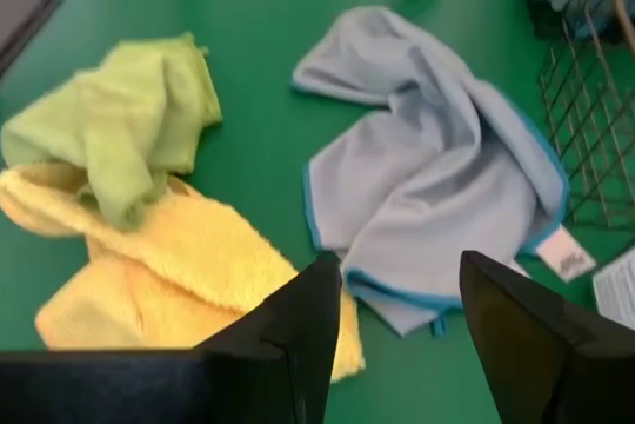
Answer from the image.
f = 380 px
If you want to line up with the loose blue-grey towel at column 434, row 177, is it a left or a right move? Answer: The loose blue-grey towel at column 434, row 177? right.
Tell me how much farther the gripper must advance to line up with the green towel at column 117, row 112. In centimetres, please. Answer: About 13.1 centimetres along the axis.
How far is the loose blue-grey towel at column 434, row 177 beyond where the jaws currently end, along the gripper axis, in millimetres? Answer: 174 millimetres from the fingertips.
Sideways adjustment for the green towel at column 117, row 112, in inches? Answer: Maybe 6.1 inches to the left.
